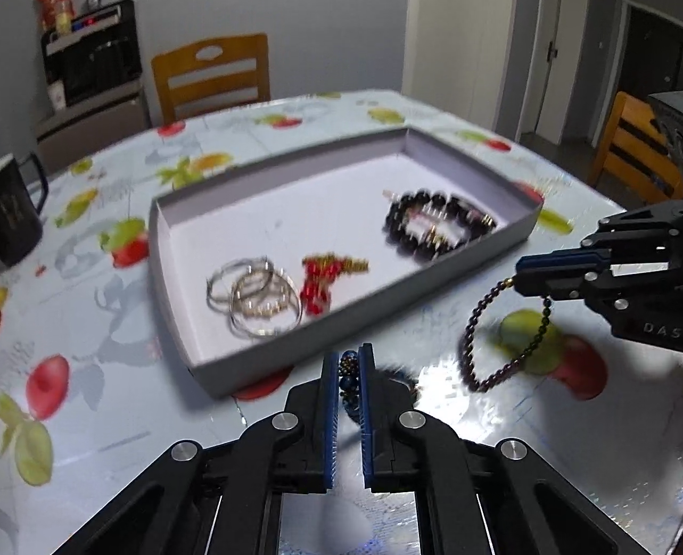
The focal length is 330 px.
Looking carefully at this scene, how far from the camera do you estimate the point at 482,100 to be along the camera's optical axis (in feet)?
6.392

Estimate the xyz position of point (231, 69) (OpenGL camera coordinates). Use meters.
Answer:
(-0.405, 0.758, -0.976)

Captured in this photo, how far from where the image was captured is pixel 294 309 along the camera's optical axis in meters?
0.210

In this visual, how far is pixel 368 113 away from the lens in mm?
510

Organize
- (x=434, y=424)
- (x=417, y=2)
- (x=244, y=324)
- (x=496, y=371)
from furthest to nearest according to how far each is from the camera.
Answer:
(x=417, y=2) > (x=244, y=324) > (x=496, y=371) > (x=434, y=424)

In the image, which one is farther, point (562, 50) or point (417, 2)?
point (562, 50)

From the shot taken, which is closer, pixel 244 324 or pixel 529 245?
pixel 244 324

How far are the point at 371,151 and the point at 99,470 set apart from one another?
37.8cm

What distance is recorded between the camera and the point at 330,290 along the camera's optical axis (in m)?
0.222

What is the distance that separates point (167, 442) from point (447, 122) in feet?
1.870

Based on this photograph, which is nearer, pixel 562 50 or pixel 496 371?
pixel 496 371

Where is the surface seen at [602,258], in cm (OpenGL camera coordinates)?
(14.9, 1.1, -14.4)

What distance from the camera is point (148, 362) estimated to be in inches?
7.07

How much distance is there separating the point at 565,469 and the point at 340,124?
0.493 metres

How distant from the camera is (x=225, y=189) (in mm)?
285

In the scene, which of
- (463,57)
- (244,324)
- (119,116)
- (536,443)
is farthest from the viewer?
(463,57)

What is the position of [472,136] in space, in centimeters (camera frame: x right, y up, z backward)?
(20.4, 22.1, -45.1)

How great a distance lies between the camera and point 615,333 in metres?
0.115

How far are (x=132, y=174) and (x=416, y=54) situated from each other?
1679 millimetres

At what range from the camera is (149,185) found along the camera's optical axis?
345 millimetres

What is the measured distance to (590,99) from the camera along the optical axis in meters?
2.420

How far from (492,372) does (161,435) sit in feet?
0.639

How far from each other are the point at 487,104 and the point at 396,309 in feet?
7.755
